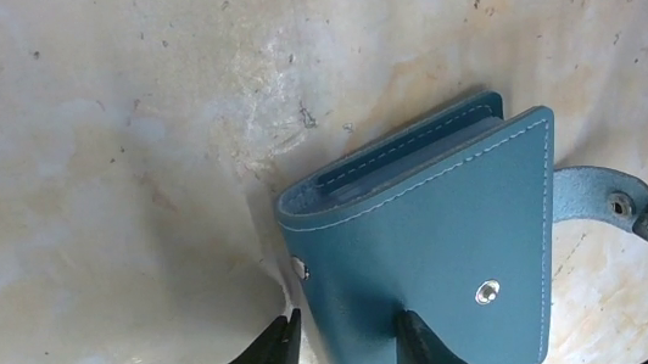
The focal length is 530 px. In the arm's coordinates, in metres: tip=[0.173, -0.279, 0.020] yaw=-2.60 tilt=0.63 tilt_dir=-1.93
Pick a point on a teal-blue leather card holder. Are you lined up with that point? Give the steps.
Teal-blue leather card holder: pixel (418, 222)
Spot straight below the gripper: (346, 324)
Gap right in the image ≈ 0.014 m
Gap up in the image ≈ 0.033 m
Image right, in the arm's axes = (cos(yaw), sin(yaw)) = (cos(-2.60), sin(-2.60)) = (-0.857, -0.516)
Image up, in the arm's axes = (-sin(yaw), cos(yaw)) = (0.516, -0.857)
Move = gap right * image right + gap up * image up = 0.014 * (-0.857, -0.516) + 0.033 * (0.516, -0.857) = (0.005, -0.036) m
Target = tip + move = (0.173, -0.279) + (0.005, -0.036) = (0.178, -0.315) m
Length of the move = sqrt(0.005^2 + (-0.036)^2) = 0.036 m
Lined up (within 0.02 m)? 0.036 >= 0.02, so no
